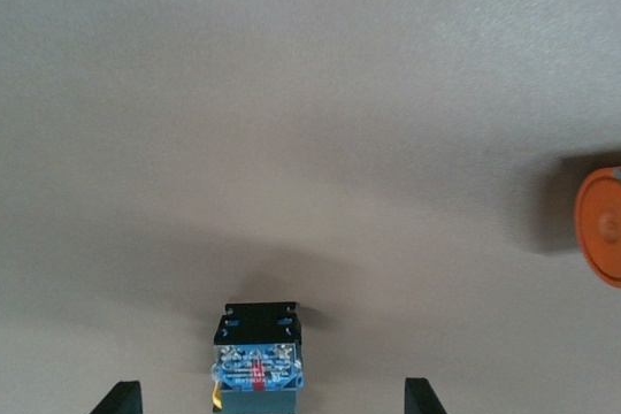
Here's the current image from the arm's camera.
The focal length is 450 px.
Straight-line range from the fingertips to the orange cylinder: 14 centimetres.
